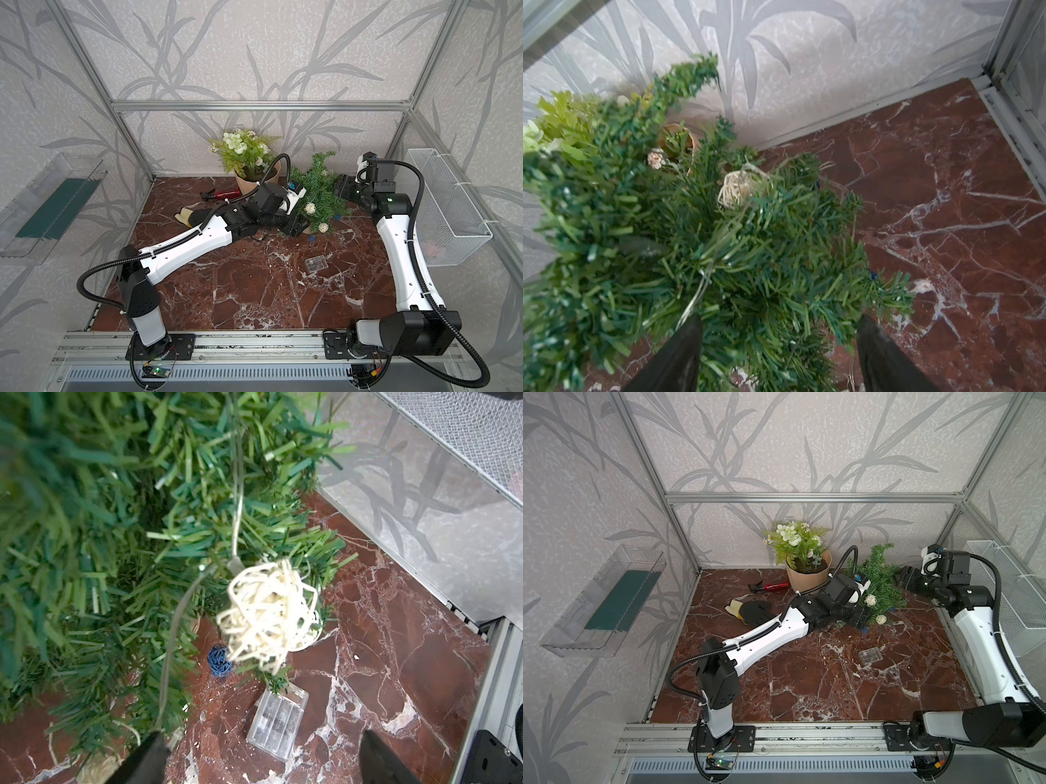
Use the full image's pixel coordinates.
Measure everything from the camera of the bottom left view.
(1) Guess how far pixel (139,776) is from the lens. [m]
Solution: about 0.073 m
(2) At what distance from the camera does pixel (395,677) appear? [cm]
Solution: about 40.6 cm
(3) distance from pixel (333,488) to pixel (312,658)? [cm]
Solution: about 36.7 cm
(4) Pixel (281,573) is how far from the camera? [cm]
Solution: about 9.1 cm
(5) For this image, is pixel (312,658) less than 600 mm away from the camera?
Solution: yes
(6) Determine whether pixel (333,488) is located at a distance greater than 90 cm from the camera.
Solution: no
